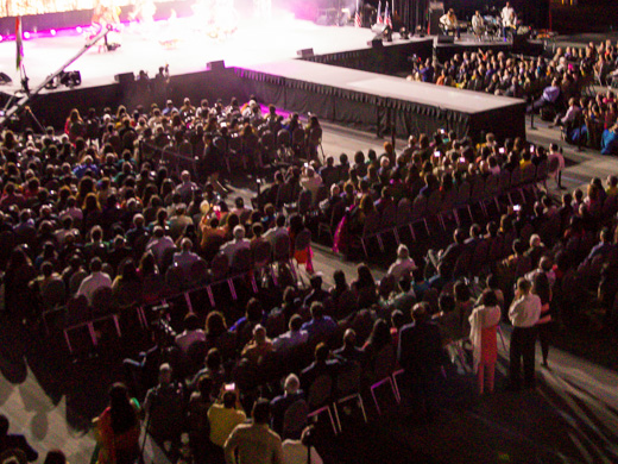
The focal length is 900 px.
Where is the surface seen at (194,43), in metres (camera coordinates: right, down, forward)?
(-3.21, -5.30, 25.21)

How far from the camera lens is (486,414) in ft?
27.8

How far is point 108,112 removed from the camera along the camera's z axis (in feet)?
60.1

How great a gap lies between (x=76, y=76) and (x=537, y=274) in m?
13.4

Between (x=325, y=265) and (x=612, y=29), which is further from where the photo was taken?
(x=612, y=29)

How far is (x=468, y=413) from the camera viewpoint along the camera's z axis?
8.47 m

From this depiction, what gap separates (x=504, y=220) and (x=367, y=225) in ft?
6.55

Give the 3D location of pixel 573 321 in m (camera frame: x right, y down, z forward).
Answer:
(3.05, 1.03, 10.31)

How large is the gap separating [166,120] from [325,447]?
31.4 ft

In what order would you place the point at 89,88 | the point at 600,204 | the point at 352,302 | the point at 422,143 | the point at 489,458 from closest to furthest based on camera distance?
the point at 489,458 < the point at 352,302 < the point at 600,204 < the point at 422,143 < the point at 89,88

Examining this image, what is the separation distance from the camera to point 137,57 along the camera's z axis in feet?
75.6

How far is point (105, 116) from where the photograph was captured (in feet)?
55.0

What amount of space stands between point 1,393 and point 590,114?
12904 mm

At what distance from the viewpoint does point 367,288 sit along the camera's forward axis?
30.3ft

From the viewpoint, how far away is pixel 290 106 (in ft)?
68.5

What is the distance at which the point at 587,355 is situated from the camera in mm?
9601

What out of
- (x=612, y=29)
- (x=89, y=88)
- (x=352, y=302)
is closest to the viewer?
(x=352, y=302)

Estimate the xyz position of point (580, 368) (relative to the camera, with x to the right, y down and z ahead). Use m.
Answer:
(2.82, 1.41, 9.32)

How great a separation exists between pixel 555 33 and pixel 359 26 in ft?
25.2

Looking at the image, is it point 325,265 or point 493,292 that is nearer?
point 493,292

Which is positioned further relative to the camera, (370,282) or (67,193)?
(67,193)

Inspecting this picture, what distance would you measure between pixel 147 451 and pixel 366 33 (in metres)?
20.6

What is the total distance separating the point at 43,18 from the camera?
1038 inches
